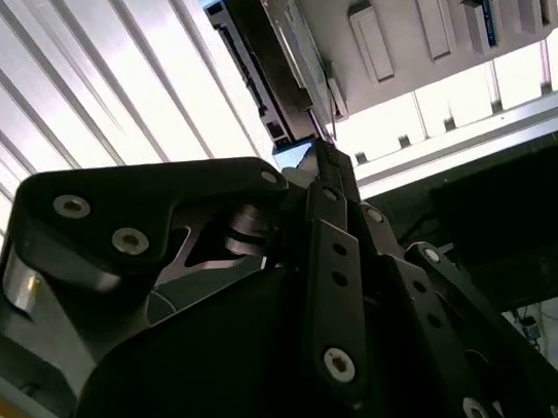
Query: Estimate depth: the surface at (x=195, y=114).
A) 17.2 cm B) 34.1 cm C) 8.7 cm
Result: B) 34.1 cm
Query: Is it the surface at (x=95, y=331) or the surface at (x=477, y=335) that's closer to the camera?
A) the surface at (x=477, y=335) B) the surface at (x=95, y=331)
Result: B) the surface at (x=95, y=331)
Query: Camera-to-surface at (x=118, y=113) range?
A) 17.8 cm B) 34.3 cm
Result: B) 34.3 cm
